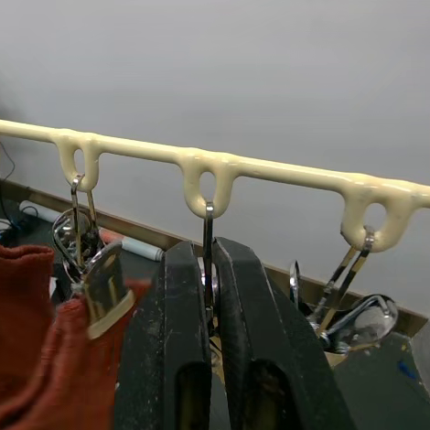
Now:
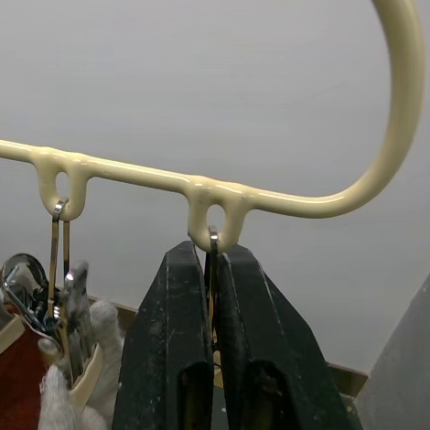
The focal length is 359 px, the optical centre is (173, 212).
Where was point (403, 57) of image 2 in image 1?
moved
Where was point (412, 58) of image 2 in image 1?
out of view
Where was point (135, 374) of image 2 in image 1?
on the gripper
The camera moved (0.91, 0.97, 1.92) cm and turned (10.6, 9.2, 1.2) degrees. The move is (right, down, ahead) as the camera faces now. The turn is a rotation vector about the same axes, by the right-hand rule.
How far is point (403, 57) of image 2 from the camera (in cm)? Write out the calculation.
In image 1: it moved, so can't triangulate
Depth by eye ≈ 7.0 cm
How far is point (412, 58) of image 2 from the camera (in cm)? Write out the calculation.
In image 1: out of view, so can't triangulate
Depth by eye ≈ 6.9 cm
